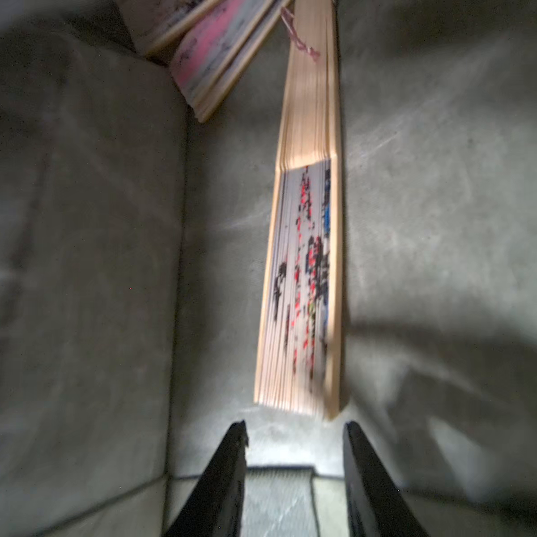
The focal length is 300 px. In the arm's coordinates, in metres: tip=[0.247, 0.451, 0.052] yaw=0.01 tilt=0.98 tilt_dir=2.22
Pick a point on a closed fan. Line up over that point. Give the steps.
Closed fan: pixel (302, 278)
Going straight down, the gripper lands at: (346, 422)
Error right in the image ≈ -0.016 m
Error up in the image ≈ 0.054 m
Image right, in the arm's axes = (cos(yaw), sin(yaw)) = (cos(0.01), sin(0.01)) = (1.000, 0.010)
Image up, in the arm's axes = (-sin(yaw), cos(yaw)) = (-0.010, 1.000)
Move = error right · image right + error up · image up = -0.016 · (1.000, 0.010) + 0.054 · (-0.010, 1.000) = (-0.017, 0.054) m
Target = tip + move = (0.247, 0.451) + (-0.017, 0.054) = (0.230, 0.505) m
Length of the move = √((-0.017)² + 0.054²) = 0.057 m
Lined up already (within 0.02 m)? 0.057 ≥ 0.02, so no
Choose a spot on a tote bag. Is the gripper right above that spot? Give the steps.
Tote bag: pixel (517, 209)
Going straight down, the gripper lands at: (346, 422)
Error right in the image ≈ 0.064 m
Error up in the image ≈ 0.065 m
Image right, in the arm's axes = (cos(yaw), sin(yaw)) = (cos(0.01), sin(0.01)) = (1.000, 0.010)
Image up, in the arm's axes = (-sin(yaw), cos(yaw)) = (-0.010, 1.000)
Move = error right · image right + error up · image up = 0.064 · (1.000, 0.010) + 0.065 · (-0.010, 1.000) = (0.063, 0.066) m
Target = tip + move = (0.247, 0.451) + (0.063, 0.066) = (0.310, 0.517) m
Length of the move = √(0.063² + 0.066²) = 0.091 m
Lined up (within 0.02 m)? 0.091 ≥ 0.02, so no
